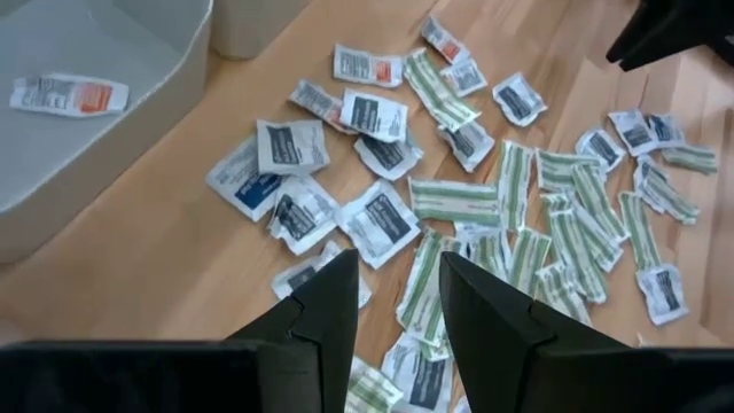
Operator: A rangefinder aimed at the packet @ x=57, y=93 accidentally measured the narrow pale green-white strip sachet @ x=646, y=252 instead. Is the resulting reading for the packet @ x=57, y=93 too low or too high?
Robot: Too high
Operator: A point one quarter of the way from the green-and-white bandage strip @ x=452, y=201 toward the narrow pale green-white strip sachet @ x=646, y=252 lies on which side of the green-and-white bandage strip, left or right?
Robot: Right
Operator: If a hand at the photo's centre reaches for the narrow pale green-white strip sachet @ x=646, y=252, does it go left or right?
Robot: Right
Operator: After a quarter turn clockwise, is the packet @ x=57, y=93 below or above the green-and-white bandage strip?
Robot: Above
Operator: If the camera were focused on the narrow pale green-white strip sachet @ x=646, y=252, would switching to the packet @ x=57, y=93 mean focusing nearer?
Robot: Yes
